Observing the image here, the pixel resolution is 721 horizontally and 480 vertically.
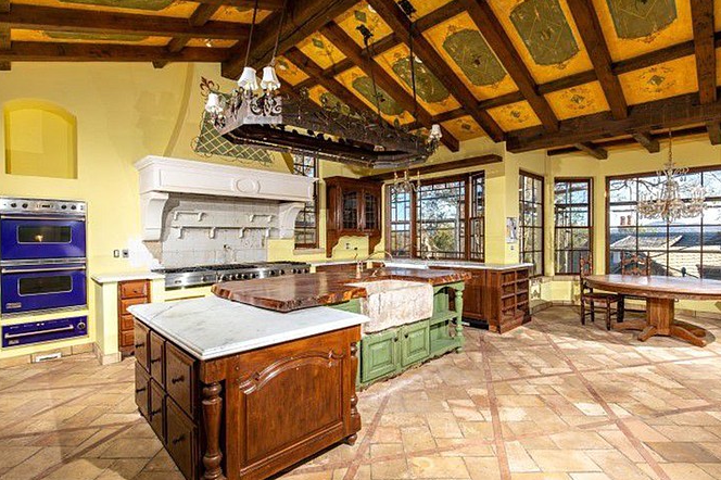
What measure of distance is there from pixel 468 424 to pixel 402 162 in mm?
2388

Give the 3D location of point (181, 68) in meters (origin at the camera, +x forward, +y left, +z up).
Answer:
(5.34, 2.51, 2.41)

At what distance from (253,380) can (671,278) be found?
20.6 feet

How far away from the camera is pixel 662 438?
2.62 m

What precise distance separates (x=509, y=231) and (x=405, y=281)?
2893 millimetres

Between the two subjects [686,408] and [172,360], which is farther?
[686,408]

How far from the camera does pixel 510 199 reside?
5938 millimetres

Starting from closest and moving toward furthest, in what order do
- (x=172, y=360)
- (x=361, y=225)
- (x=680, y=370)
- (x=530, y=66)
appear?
(x=172, y=360), (x=680, y=370), (x=530, y=66), (x=361, y=225)

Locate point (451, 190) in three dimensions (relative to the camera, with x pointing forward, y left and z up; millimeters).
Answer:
(6723, -1606, 875)

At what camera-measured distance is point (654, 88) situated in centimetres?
436

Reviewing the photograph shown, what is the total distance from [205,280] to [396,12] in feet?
12.5

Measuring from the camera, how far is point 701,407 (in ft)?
10.1

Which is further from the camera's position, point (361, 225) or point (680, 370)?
point (361, 225)

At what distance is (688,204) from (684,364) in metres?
2.33

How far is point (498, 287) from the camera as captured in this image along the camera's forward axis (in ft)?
17.9

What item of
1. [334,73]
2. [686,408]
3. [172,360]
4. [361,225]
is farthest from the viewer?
[361,225]

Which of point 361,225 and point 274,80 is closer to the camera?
point 274,80

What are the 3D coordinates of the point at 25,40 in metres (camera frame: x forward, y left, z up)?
(3.79, 3.35, 1.99)

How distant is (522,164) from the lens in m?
6.32

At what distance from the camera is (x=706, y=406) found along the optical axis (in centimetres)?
308

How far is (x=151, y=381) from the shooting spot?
2.35 m

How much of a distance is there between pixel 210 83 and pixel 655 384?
21.0 feet

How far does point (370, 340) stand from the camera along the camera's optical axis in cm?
333
